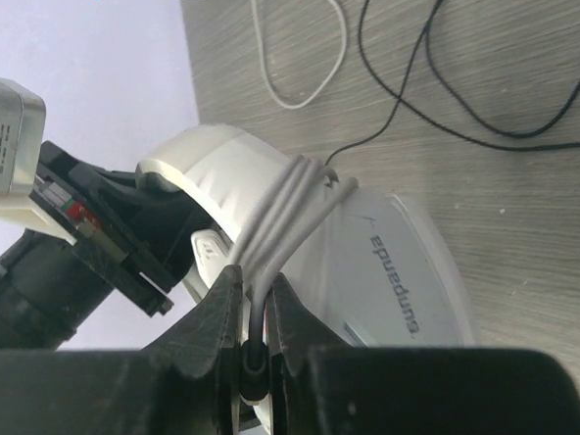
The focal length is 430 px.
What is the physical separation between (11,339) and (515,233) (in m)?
0.305

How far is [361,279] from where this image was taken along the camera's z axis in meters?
0.163

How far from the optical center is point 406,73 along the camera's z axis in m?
0.331

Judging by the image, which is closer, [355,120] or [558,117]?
[558,117]

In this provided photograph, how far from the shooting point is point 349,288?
0.526ft

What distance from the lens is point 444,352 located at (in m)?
0.035

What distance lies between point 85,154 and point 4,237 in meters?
0.179

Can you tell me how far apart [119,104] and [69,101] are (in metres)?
0.078

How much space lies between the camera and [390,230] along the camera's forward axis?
0.181 meters

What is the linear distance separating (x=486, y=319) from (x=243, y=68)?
403 mm

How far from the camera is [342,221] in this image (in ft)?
0.573

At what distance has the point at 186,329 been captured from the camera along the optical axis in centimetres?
8.9

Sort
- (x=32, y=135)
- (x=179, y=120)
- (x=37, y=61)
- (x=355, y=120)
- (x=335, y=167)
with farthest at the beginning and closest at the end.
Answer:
(x=179, y=120)
(x=37, y=61)
(x=335, y=167)
(x=355, y=120)
(x=32, y=135)

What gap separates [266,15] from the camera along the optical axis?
47.6cm

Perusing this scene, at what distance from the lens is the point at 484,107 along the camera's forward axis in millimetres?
291

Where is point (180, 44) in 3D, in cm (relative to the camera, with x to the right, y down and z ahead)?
(-19.6, -30.9, 75.3)

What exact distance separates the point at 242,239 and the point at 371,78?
26.6cm

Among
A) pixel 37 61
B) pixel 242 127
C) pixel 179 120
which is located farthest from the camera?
pixel 179 120

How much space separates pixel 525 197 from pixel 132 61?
0.651m

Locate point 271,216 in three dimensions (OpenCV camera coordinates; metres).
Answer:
(-0.007, 0.000, 0.157)

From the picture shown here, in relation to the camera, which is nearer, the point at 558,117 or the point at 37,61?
the point at 558,117

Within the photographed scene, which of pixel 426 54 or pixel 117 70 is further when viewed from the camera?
pixel 117 70

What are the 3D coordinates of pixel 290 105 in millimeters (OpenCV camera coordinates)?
(0, -124, 473)
